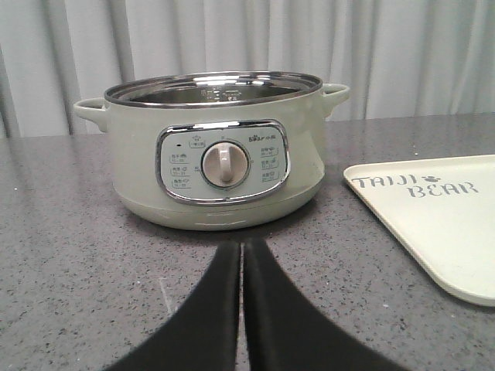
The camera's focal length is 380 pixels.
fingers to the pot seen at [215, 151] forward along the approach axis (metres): 0.201
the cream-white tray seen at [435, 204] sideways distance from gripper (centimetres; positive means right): +21.5
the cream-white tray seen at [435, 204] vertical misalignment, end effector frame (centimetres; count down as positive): +11.3
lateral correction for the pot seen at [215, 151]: left
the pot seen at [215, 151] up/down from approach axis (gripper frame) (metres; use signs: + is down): +0.031
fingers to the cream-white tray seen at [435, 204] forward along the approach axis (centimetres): 26.2
